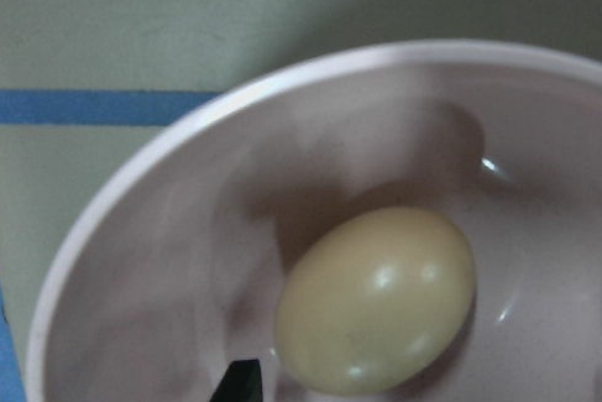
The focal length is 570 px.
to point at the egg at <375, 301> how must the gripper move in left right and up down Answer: To point right at the egg at <375, 301>, I need to shift 1.5 cm to the left and 2.8 cm up.
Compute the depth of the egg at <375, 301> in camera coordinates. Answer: Seen from the camera, the egg at <375, 301> lies at a depth of 13.6 cm.
